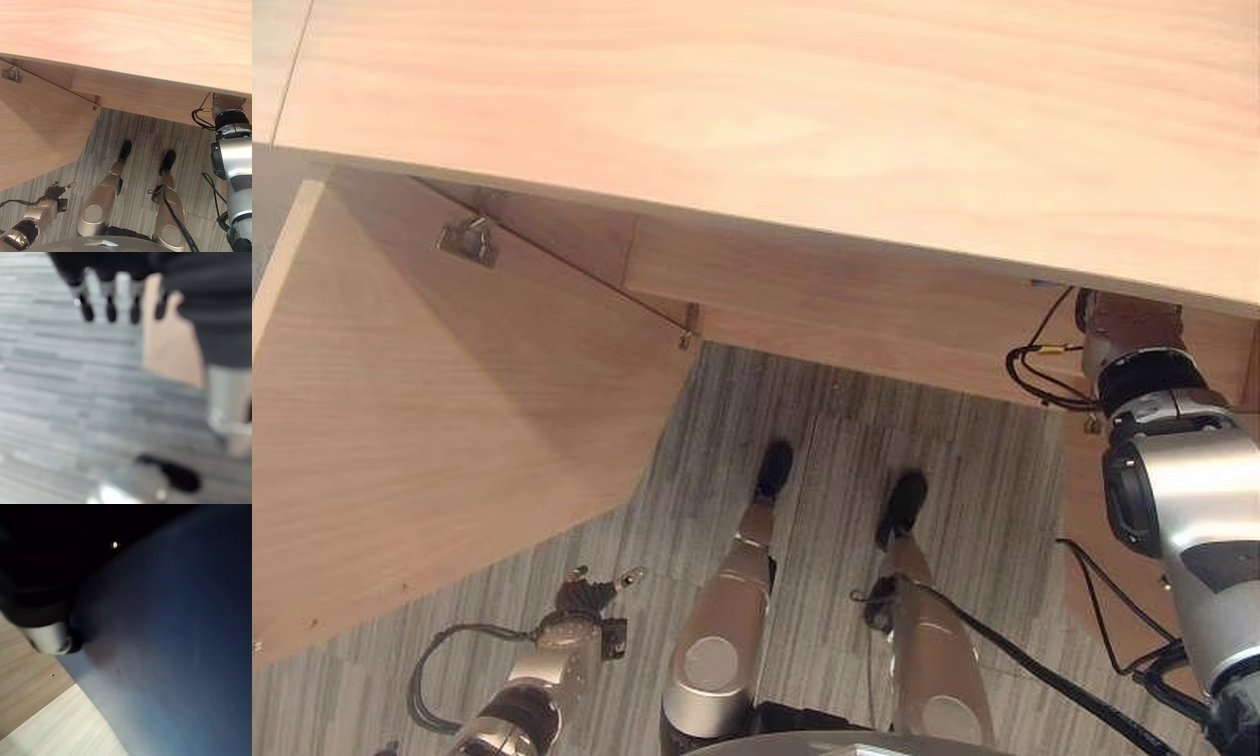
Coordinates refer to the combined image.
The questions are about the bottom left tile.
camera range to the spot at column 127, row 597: 6.8 cm
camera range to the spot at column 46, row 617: 8.3 cm
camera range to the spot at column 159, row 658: 7.0 cm
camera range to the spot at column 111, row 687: 10.9 cm
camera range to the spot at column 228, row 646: 5.0 cm
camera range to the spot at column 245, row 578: 4.1 cm
